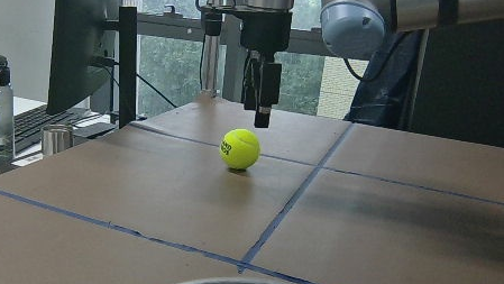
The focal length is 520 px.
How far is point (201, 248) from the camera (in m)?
0.604
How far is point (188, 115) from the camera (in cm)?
122.8
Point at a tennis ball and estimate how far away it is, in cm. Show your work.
Location: (239, 149)
Opposite edges: (219, 149), (259, 149)
Apparent span = 259 − 219 = 40 px
Actual span ≈ 6.7 cm
Depth = focal length × actual span / apparent span = 520 × 6.7 / 40 = 87.1 cm
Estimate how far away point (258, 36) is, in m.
0.742
